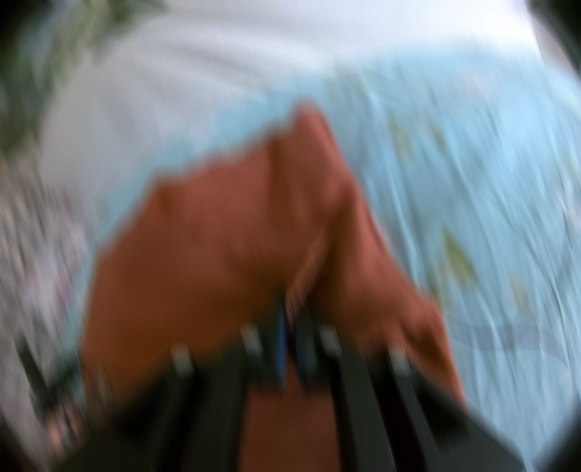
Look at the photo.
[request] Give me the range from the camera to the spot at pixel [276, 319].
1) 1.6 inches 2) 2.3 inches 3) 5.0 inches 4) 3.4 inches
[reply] 4
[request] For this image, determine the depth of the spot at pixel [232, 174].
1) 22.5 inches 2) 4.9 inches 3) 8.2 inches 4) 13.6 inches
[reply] 3
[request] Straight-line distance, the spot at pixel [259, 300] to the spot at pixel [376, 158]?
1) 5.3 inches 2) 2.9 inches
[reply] 1
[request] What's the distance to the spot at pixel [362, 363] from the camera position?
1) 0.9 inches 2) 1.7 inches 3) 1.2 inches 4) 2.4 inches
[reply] 4
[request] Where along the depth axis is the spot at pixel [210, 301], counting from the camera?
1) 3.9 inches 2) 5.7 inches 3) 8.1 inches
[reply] 2
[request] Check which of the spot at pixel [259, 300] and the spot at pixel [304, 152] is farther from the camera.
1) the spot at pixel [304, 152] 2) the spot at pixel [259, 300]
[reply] 1
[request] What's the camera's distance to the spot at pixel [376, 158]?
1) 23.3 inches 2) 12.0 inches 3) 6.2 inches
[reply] 3
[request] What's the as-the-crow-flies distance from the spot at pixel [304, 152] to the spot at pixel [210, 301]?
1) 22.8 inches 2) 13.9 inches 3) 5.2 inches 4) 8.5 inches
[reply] 3
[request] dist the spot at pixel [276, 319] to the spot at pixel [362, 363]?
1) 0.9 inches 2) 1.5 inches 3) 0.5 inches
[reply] 2
